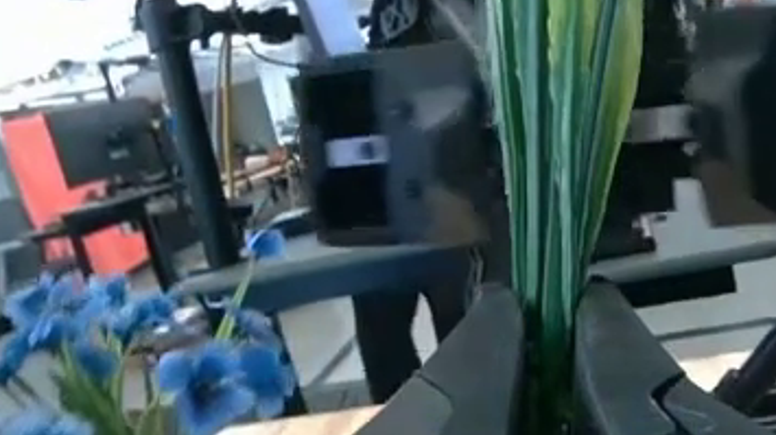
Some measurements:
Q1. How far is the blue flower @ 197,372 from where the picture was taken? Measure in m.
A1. 0.25

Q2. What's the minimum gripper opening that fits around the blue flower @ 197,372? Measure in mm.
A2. 24

